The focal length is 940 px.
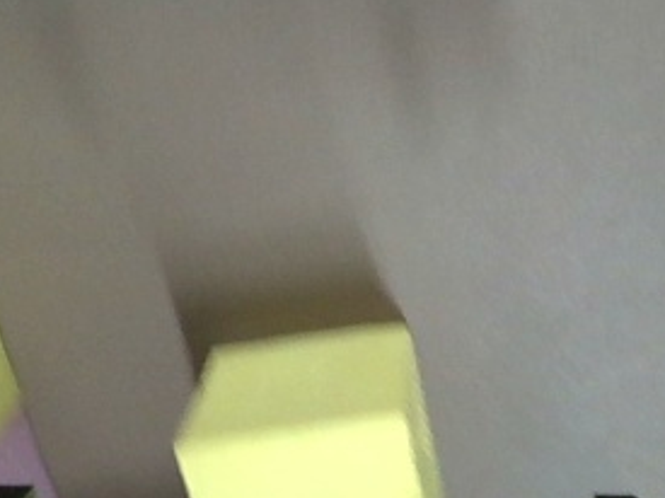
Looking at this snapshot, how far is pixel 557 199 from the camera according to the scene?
27.7 cm

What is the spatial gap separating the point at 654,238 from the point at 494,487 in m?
0.10

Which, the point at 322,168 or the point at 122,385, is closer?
the point at 322,168

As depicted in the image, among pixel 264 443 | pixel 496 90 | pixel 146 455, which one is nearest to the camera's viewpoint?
pixel 264 443

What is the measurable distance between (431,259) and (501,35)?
7.1cm

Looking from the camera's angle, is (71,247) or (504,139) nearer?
(504,139)

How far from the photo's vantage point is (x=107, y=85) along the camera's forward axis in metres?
0.28

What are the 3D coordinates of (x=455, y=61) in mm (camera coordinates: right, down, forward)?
(36, -54, 266)

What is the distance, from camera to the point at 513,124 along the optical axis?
27.1cm

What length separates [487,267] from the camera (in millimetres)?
286

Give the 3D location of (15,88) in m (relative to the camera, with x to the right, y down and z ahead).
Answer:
(-0.093, -0.048, 0.279)

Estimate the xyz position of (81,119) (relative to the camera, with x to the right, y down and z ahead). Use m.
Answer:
(-0.075, -0.039, 0.280)

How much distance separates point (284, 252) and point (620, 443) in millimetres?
124

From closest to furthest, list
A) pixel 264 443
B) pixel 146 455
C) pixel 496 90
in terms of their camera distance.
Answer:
pixel 264 443 → pixel 496 90 → pixel 146 455

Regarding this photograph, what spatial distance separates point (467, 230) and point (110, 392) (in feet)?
0.42

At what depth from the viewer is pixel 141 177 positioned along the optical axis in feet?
0.93

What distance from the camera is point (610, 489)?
0.31 meters

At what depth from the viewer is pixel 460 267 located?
28.6cm

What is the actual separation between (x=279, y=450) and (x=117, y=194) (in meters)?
0.10

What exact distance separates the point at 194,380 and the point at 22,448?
0.197ft

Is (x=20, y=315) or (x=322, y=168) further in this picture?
(x=20, y=315)

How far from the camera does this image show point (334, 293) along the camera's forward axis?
29.2 cm

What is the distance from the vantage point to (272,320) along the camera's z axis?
0.30 meters
